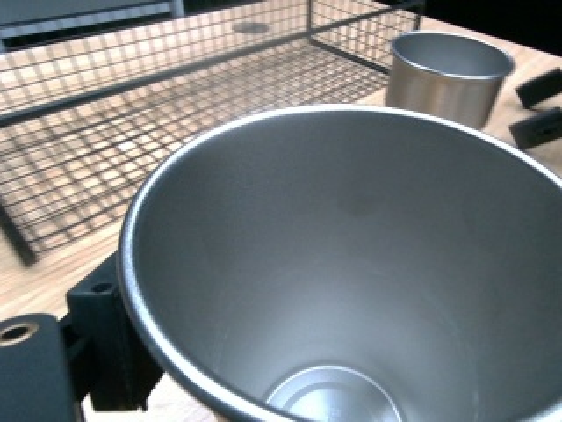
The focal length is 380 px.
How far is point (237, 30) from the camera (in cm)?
48.5
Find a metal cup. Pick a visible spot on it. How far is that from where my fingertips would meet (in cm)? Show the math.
Where the fingertips would meet: pixel (348, 236), depth ≈ 11.4 cm
Metal cup: pixel (424, 83), depth ≈ 22.4 cm
Forward = object depth − fingertip depth = 22.4 − 11.4 = 11.0 cm
Right of the fingertips ≈ 5.4 cm
Down from the fingertips ≈ -8.3 cm
Total distance = √(forward² + right² + down²) = √(11.0² + 5.4² + (-8.3)²) = 14.8 cm
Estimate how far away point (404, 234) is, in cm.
10.8
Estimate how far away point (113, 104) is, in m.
0.330
